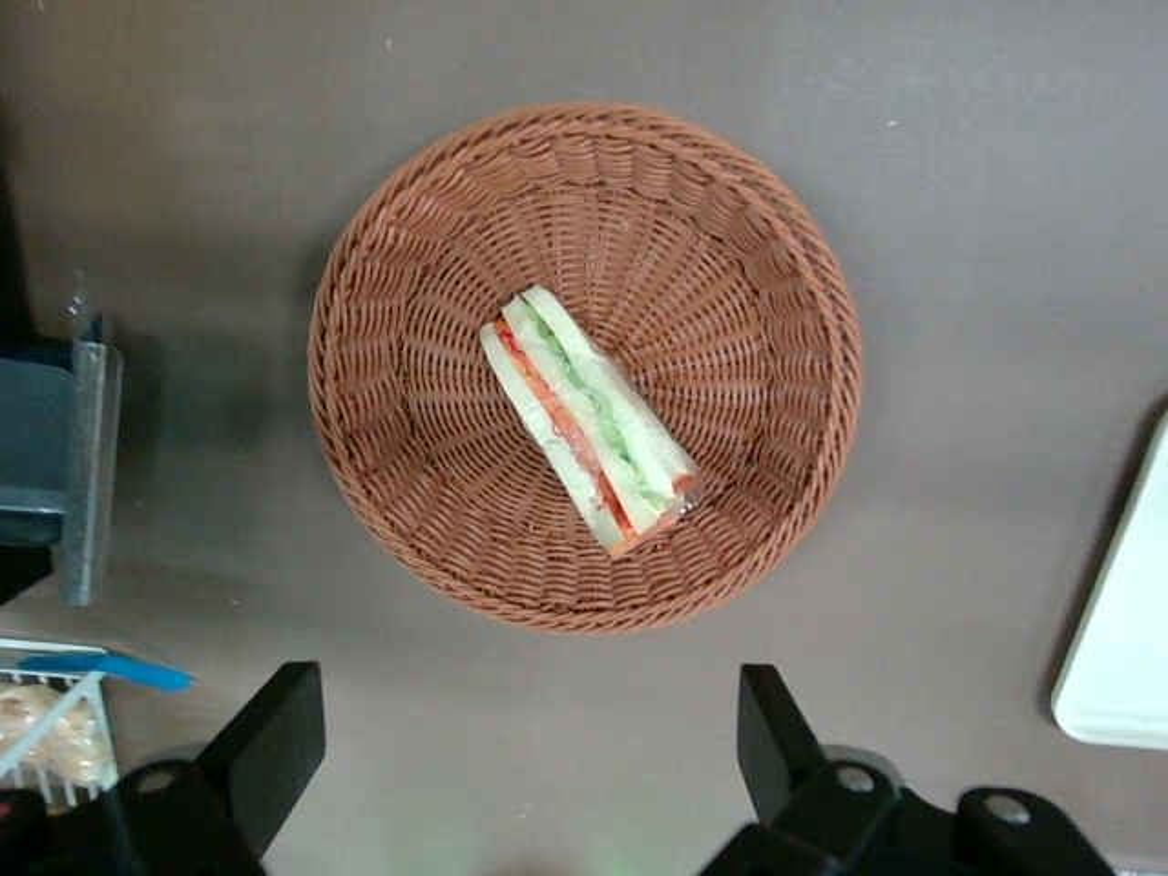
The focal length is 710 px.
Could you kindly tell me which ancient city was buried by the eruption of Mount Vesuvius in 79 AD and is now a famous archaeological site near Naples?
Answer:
The city was Pompeii, though nearby Herculaneum was buried as well.
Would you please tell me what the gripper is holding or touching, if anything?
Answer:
The gripper is not holding or touching anything; its black jaws are open and empty.
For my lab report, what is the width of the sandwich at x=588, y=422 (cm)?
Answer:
Probably around 5.3 cm.
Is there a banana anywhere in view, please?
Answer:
No, there is no banana in view.
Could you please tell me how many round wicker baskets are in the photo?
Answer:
One basket
